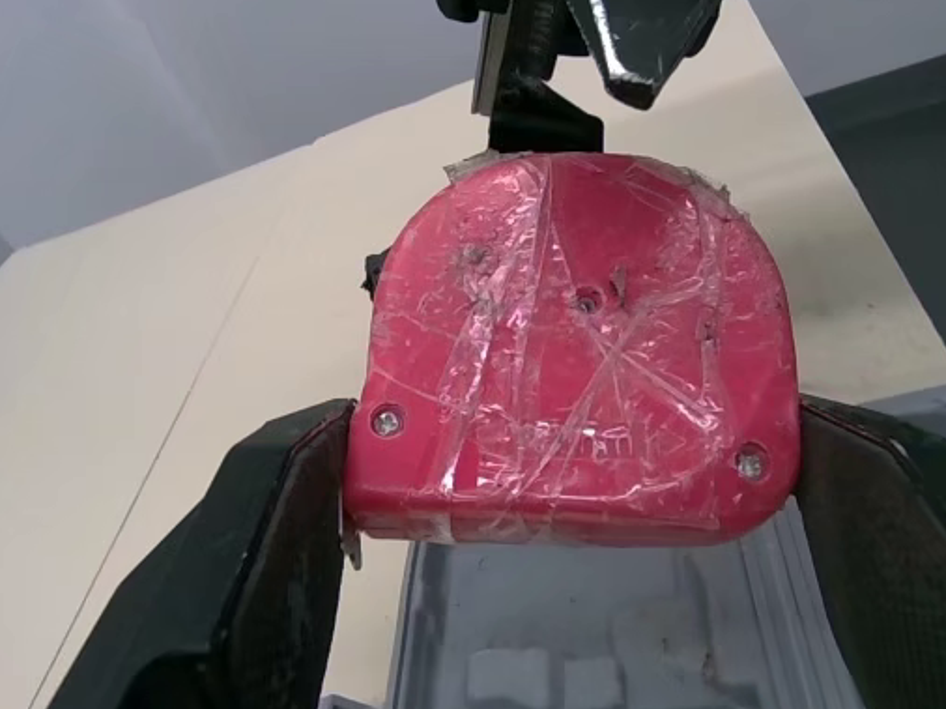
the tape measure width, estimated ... 2.2 in
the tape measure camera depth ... 3.7 in
